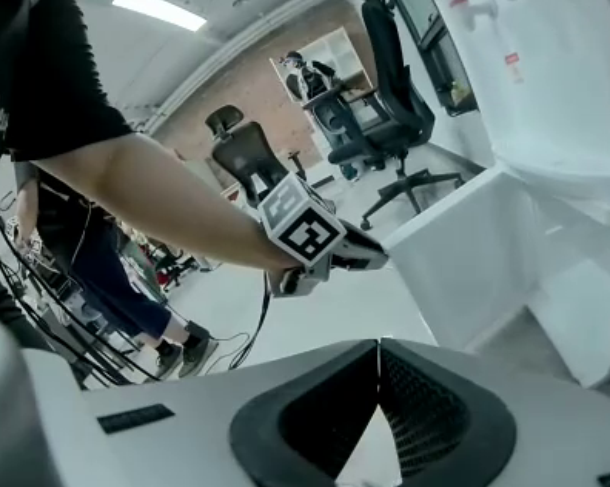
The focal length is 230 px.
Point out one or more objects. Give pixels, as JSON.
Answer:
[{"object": "door", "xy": [481, 248]}]

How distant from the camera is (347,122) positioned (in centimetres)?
102.7

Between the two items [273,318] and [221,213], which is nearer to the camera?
[221,213]

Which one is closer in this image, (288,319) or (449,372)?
(449,372)

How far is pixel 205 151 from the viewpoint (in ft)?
13.490

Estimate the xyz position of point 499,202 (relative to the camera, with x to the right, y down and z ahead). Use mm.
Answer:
(335, -69, 307)

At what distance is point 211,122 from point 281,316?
1.552 meters

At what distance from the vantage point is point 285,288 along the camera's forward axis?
1.136 ft

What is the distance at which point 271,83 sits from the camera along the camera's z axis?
328.2 cm

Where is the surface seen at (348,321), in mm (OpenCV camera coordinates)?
(155, 297, 861)

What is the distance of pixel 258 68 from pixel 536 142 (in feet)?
13.516

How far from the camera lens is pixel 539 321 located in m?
0.349

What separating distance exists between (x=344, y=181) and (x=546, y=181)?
272.4cm

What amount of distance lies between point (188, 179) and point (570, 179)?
0.405m

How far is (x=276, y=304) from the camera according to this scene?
1.296 meters

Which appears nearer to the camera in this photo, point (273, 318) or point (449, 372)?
point (449, 372)

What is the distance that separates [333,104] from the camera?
0.991m

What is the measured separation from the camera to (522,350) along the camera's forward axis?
0.357m
